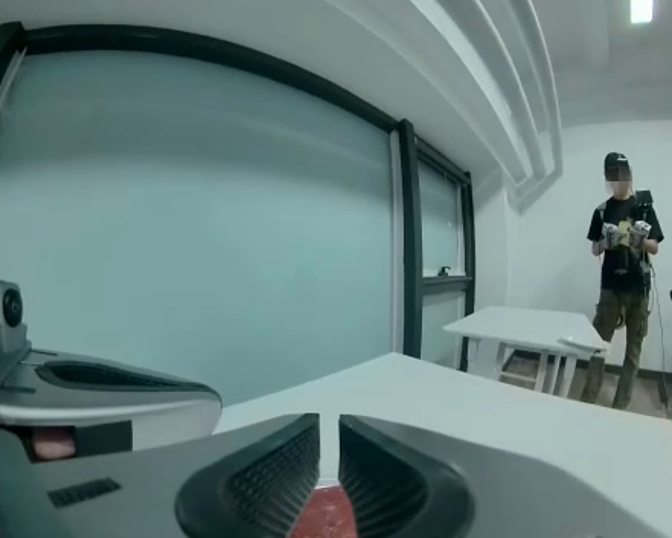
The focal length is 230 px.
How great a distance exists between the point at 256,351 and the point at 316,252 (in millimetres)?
424

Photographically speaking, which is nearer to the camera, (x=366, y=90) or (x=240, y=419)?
(x=240, y=419)

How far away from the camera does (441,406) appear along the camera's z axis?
321mm

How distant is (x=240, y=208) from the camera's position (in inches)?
27.22

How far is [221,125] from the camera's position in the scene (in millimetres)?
647

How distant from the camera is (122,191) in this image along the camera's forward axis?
1.546 ft

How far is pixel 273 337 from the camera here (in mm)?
757

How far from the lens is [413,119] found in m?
1.126

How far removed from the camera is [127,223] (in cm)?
48.2

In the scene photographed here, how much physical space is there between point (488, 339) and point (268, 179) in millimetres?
940

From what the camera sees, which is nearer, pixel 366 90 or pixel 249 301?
pixel 249 301

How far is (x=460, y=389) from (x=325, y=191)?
0.807 metres

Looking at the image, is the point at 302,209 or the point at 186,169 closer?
the point at 186,169

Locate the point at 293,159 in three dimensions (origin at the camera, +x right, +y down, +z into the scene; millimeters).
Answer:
(-153, -407, 817)

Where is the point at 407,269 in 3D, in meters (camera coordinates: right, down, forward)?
(0.364, -0.004, 1.151)

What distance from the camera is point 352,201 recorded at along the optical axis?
39.53 inches

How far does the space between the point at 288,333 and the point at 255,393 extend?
0.828 ft
